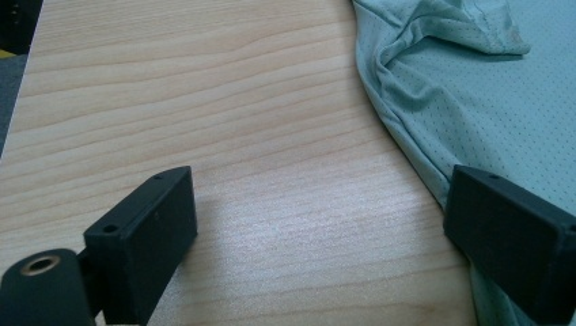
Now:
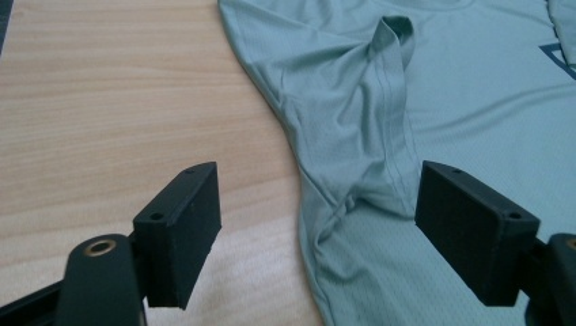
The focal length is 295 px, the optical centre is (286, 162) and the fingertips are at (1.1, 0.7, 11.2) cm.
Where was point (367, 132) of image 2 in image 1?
out of view
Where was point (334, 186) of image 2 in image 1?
[398, 6]
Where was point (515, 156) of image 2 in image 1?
out of view
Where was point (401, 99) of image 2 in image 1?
out of view
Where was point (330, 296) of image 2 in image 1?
[402, 115]
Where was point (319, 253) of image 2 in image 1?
[383, 71]
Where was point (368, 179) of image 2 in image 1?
[440, 1]
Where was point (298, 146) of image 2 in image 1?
out of view
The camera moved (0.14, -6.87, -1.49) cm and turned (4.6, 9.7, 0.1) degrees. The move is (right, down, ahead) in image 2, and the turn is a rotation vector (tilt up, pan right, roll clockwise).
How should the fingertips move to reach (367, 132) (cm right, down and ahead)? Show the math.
Match in image 1: out of view, so can't triangulate
Depth ≈ 18.7 cm
Right of the camera = (x - centre x) · depth / focal length = (367 - 286) · 18.7 / 295 = 5.1 cm
Down from the camera = (y - centre y) · depth / focal length = (132 - 162) · 18.7 / 295 = -1.9 cm
From the fingertips = (right, down, depth) - fingertips = (5.1, -1.9, 18.7) - (1.1, 0.7, 11.2) = (4.0, -2.6, 7.5) cm
Is that point where the fingertips would close? no
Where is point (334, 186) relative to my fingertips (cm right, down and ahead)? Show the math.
Match in image 1: (398, 6)
Lens distortion: small
With the camera's turn undone = (398, 6) rotated by (-4.6, -9.7, -0.1) degrees = (341, 41)
Shift in y = 41 - 186 = -145 px
Pixels from centre = 41 - 162 = -121 px
Depth = (focal length · move down - pixels from centre · move ahead) / shift = (295 · (-6.87) - (-121) · (-1.49)) / (-145) = (-2026.65 - 180.29) / (-145) = -2206.94 / (-145) = 15.2 cm
Right of the camera = (x - centre x) · depth / focal length = (334 - 286) · 15.2 / 295 = 2.5 cm
Down from the camera = (y - centre y) · depth / focal length = (186 - 162) · 15.2 / 295 = 1.2 cm
From the fingertips = (right, down, depth) - fingertips = (2.5, 1.2, 15.2) - (1.1, 0.7, 11.2) = (1.4, 0.5, 4.0) cm
Is that point where the fingertips would close? no
